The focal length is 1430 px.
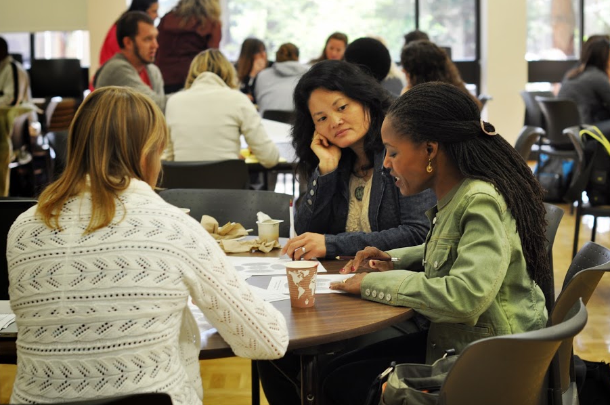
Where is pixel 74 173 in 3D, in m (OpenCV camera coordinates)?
(-0.41, -0.05, 2.54)

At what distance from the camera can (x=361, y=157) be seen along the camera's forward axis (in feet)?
15.4

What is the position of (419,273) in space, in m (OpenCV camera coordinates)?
(0.26, 0.16, 3.27)

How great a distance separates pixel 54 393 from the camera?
237 centimetres

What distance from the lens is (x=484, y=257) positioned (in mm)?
3011

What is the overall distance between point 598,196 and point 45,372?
242 inches

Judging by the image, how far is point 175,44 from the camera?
10522 millimetres

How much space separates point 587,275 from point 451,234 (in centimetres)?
35

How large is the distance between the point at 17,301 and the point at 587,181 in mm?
6086

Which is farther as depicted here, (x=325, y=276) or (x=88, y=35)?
(x=88, y=35)

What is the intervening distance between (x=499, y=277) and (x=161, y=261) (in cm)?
90

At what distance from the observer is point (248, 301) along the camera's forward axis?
263cm

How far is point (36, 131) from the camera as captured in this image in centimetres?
1246

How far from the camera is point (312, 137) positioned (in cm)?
494

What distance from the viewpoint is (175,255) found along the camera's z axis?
245 cm

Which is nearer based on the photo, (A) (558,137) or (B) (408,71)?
(B) (408,71)

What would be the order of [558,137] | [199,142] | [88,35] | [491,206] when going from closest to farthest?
[491,206]
[199,142]
[558,137]
[88,35]

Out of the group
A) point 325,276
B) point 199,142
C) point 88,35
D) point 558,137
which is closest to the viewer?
point 325,276

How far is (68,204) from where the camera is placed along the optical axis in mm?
2513

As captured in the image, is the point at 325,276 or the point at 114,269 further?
the point at 325,276

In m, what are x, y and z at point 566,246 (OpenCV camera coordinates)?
(1.91, 0.32, 10.44)

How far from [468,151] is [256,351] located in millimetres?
827

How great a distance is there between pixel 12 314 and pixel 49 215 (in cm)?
84
